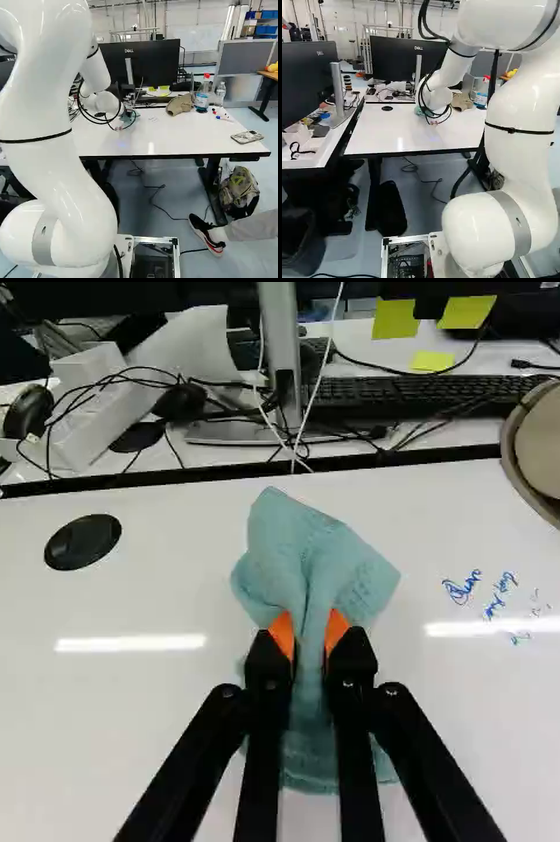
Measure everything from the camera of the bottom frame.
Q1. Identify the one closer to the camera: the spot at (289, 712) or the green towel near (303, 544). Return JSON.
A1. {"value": "spot at (289, 712)"}

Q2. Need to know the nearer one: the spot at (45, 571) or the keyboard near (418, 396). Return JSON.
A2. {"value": "spot at (45, 571)"}

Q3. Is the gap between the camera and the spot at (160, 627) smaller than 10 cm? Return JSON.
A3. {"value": false}

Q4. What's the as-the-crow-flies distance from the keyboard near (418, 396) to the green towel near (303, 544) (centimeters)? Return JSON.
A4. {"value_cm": 39.9}

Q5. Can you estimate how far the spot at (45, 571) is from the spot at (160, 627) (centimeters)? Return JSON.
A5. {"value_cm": 17.0}

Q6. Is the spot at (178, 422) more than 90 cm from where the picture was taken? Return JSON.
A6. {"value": false}

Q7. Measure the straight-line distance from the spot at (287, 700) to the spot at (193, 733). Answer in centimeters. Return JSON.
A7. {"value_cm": 3.9}

